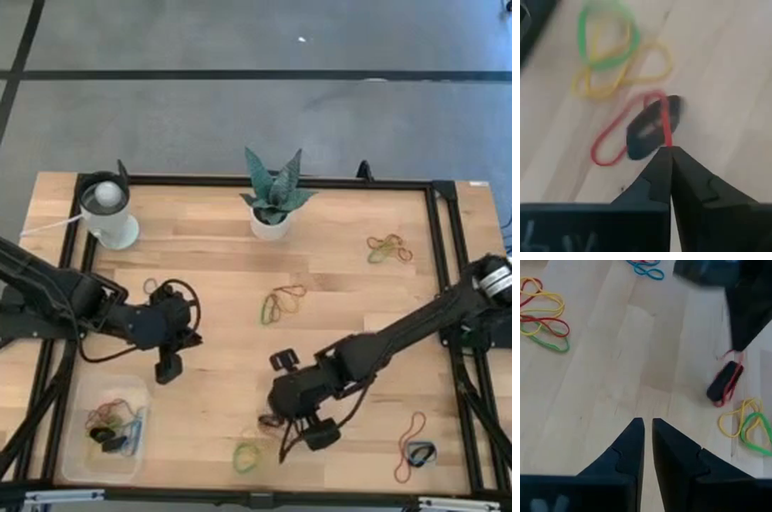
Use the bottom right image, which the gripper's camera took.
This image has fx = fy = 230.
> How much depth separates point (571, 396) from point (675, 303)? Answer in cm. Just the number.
12.1
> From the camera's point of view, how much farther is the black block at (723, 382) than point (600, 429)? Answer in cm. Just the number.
6.2
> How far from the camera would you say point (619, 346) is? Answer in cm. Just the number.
32.1
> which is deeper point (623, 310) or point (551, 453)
point (623, 310)
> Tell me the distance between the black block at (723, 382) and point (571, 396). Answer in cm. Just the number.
20.5
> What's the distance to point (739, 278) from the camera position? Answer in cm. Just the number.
20.2
